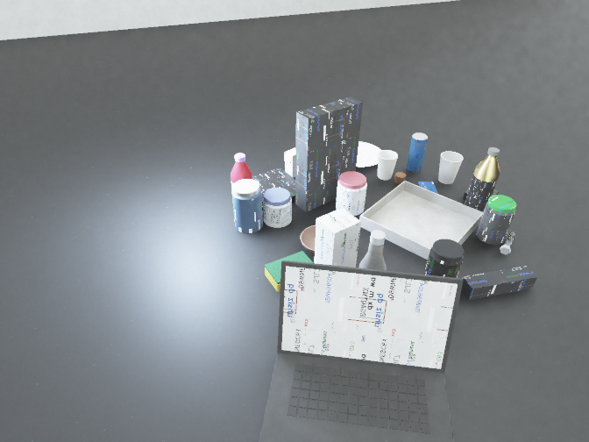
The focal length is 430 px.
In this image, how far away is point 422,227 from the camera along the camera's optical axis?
1.277 m

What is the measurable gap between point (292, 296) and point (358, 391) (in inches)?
8.84

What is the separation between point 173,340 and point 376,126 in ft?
4.155

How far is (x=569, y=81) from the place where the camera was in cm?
234.0

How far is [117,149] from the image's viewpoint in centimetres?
165.0

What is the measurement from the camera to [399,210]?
134.8 centimetres

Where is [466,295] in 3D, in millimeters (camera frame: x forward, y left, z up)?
(1054, -426, -185)

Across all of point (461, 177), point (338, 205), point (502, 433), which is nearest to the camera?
point (502, 433)

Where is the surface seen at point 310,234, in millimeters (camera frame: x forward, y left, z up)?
(1230, -47, -39)

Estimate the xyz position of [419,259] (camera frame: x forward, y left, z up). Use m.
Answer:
(1.170, -0.342, -0.104)

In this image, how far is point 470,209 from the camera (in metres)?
1.301

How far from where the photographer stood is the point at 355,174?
1.304 m

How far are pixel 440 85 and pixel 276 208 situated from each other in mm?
1479

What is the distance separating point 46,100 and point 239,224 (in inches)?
54.04

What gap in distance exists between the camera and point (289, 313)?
88.0 cm

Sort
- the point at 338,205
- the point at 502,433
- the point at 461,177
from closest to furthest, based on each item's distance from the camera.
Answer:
the point at 502,433
the point at 338,205
the point at 461,177

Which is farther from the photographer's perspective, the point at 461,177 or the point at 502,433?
the point at 461,177

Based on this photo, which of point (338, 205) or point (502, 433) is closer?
point (502, 433)

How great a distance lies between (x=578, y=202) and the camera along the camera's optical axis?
1.396m

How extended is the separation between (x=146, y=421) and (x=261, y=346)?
26.0cm

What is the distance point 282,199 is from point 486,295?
590 mm

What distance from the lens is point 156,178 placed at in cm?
148.9
